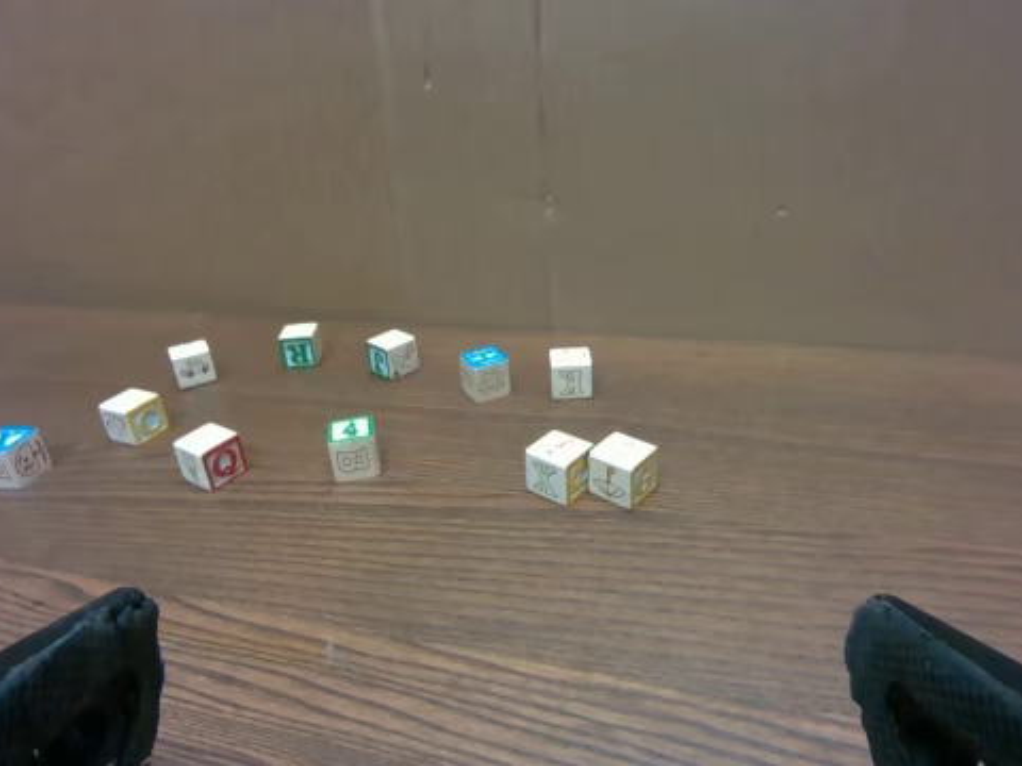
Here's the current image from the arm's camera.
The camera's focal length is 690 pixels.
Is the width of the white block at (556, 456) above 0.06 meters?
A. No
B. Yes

A. No

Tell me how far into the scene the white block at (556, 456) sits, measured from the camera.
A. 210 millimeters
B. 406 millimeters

B. 406 millimeters

